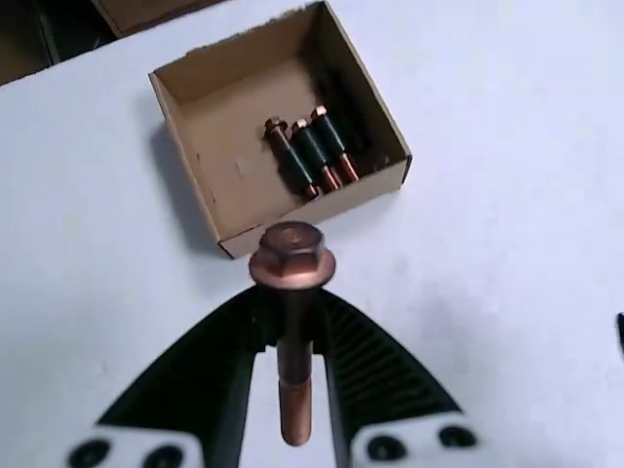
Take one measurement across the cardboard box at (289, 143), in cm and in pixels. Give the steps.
Physical size ≈ 16.5 cm
Edge pixels: (242, 32), (323, 221)
Size in the image = √((323 − 242)² + (221 − 32)²) = 206 px
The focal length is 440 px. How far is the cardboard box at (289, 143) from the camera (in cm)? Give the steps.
Depth = focal length × physical size ÷ size in the image = 440 × 16.5 ÷ 206 = 35.2 cm
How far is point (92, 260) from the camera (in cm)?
36.0
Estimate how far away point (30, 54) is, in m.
1.140
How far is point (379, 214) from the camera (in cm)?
35.5
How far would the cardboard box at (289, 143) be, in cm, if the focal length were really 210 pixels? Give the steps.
Depth = focal length × physical size ÷ size in the image = 210 × 16.5 ÷ 206 = 16.8 cm
